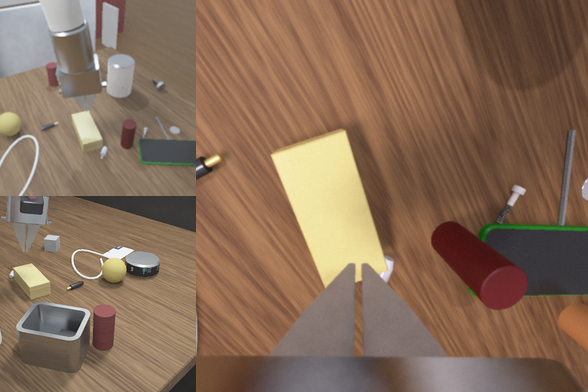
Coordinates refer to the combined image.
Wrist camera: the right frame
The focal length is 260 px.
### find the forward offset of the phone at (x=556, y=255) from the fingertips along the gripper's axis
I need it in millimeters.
102 millimeters forward.

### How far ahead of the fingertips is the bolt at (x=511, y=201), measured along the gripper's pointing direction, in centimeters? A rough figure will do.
Close to 10 centimeters.

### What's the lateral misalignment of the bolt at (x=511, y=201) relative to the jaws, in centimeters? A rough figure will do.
12 centimeters right, approximately.

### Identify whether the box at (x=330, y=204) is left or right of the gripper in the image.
Left, judging by the image.

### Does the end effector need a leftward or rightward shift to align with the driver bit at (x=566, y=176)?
Right, no doubt.

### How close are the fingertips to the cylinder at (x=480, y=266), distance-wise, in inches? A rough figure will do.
About 3 inches from the cylinder at (x=480, y=266).

